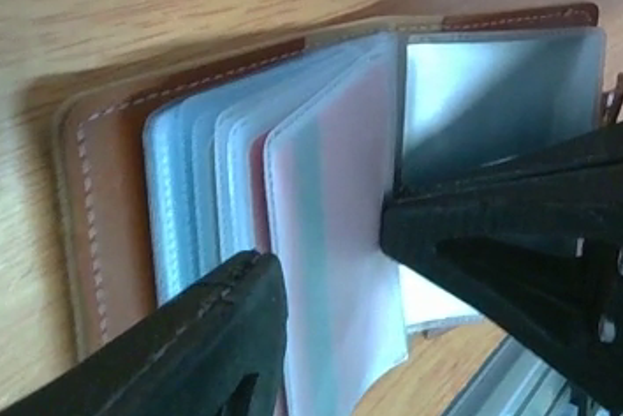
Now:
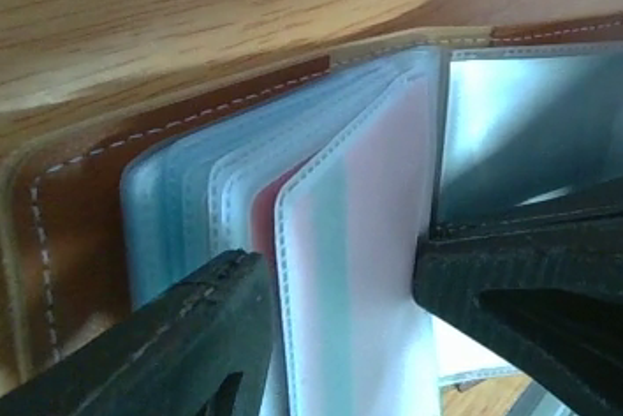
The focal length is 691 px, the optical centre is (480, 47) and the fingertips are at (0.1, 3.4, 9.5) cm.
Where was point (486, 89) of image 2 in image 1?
[439, 68]
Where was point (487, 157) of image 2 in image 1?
[443, 128]
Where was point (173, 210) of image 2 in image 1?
[184, 155]
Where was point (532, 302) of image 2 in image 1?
[482, 250]
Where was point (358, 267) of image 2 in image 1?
[332, 216]
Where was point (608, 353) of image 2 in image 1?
[551, 291]
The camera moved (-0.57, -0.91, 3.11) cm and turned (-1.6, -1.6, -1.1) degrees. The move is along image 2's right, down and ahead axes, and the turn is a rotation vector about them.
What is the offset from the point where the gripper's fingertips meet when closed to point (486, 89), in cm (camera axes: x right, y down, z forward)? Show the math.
Match in image 1: (439, 68)
Lens distortion: small
Corrected for the turn = (439, 68) rotated by (1.6, 1.6, 1.1) degrees = (458, 48)
Parallax in y = 48 - 89 = -41 px
Pixels from centre = 48 - 47 = 1 px
Depth = (focal length · move down - pixels from centre · move ahead) / parallax = (691 · (-0.91) - 1 · 3.11) / (-41) = (-628.81 - 3.11) / (-41) = -631.92 / (-41) = 15.4 cm
Right of the camera = (x - centre x) · depth / focal length = (486 - 480) · 15.4 / 691 = 0.1 cm
Down from the camera = (y - centre y) · depth / focal length = (89 - 47) · 15.4 / 691 = 0.9 cm
Offset = (right, down, depth) - fingertips = (0.1, 0.9, 15.4) - (0.1, 3.4, 9.5) = (0.0, -2.5, 5.9) cm
Between the fingers? no
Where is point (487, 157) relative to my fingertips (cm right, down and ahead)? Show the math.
Match in image 1: (443, 128)
Lens distortion: small
Corrected for the turn = (443, 128) rotated by (1.6, 1.6, 1.1) degrees = (461, 108)
Parallax in y = 108 - 157 = -49 px
Pixels from centre = 108 - 47 = 61 px
Depth = (focal length · move down - pixels from centre · move ahead) / parallax = (691 · (-0.91) - 61 · 3.11) / (-49) = (-628.81 - 189.71) / (-49) = -818.52 / (-49) = 16.7 cm
Right of the camera = (x - centre x) · depth / focal length = (487 - 480) · 16.7 / 691 = 0.2 cm
Down from the camera = (y - centre y) · depth / focal length = (157 - 47) · 16.7 / 691 = 2.7 cm
Offset = (right, down, depth) - fingertips = (0.2, 2.7, 16.7) - (0.1, 3.4, 9.5) = (0.1, -0.7, 7.2) cm
Between the fingers? no
